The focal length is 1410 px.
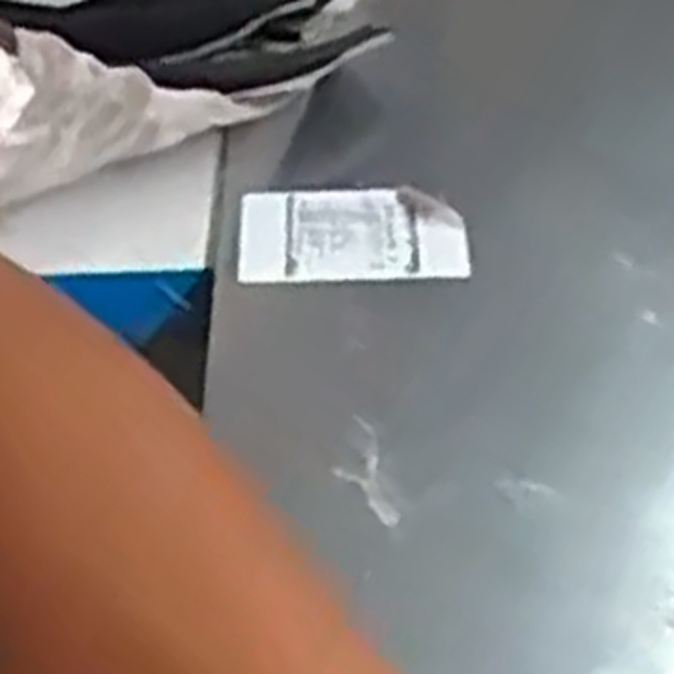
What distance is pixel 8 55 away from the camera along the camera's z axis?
16.97 inches

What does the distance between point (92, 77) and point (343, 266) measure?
0.107 metres

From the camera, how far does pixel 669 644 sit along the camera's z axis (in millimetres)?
379

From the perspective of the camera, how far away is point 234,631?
261 mm

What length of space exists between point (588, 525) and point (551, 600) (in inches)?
1.04

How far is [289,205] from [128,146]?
6.2cm

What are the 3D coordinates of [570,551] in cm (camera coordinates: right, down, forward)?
(6.6, 6.1, 39.9)

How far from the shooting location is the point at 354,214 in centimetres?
50.7

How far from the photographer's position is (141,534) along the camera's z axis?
27.7 cm

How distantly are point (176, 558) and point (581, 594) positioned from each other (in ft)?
0.515

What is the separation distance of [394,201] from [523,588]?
16.8cm

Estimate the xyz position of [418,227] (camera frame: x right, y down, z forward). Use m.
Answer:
(0.029, -0.038, 0.501)

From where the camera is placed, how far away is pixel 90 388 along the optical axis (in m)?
0.299

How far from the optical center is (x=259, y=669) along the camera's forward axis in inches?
10.09

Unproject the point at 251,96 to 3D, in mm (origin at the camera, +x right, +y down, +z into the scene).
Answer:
(-32, -90, 535)

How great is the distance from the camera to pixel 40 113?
486 mm

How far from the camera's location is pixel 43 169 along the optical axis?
517mm
